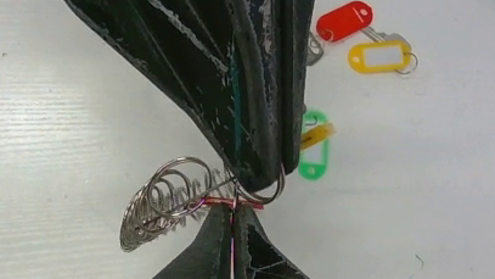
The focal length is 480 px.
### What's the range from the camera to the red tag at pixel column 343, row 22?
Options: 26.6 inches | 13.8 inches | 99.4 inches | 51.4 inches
13.8 inches

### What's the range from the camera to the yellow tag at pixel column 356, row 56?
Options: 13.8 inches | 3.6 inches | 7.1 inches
13.8 inches

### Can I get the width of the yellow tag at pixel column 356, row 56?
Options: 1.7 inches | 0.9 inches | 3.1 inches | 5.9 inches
0.9 inches

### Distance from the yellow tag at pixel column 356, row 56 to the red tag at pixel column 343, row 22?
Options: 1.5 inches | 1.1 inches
1.1 inches

